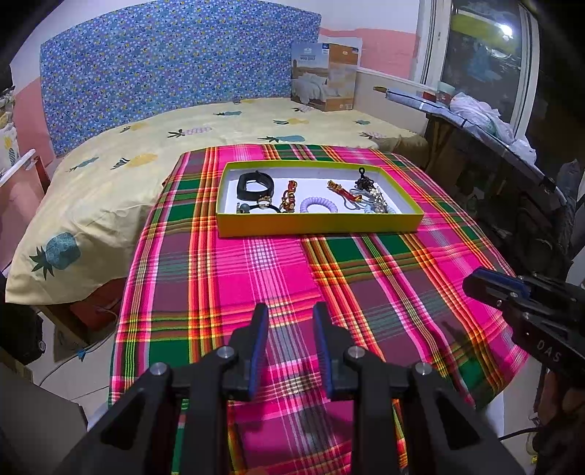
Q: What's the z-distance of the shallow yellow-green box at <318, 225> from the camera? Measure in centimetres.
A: It's about 26.1 cm away.
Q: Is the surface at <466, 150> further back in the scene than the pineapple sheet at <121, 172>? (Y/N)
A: Y
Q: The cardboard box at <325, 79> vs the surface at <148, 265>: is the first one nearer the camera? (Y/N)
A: N
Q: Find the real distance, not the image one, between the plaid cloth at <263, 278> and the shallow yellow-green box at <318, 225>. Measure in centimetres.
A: Approximately 9.1 cm.
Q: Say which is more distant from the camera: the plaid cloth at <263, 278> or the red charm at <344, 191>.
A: The red charm is further away.
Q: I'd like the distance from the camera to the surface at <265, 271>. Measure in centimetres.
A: I'd estimate 22.7 cm.
